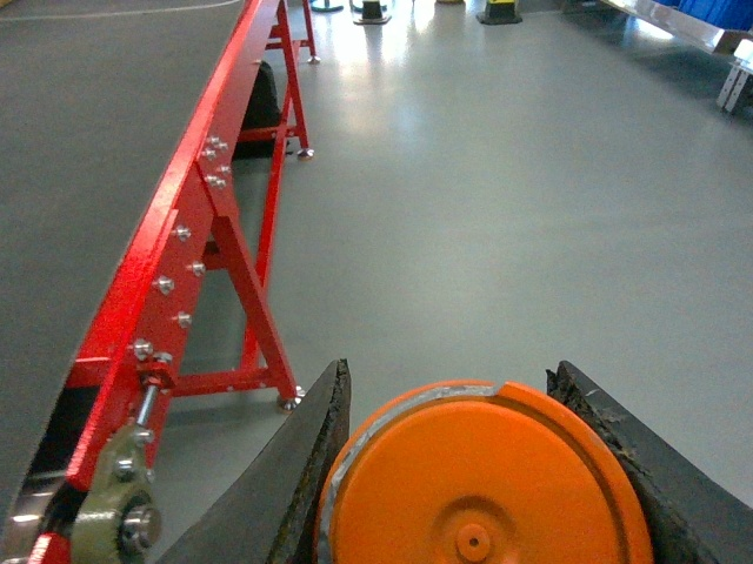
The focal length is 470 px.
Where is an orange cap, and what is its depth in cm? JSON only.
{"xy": [481, 483], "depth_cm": 6.5}
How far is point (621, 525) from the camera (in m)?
0.06
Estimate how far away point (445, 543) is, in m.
0.06
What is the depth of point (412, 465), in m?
0.07
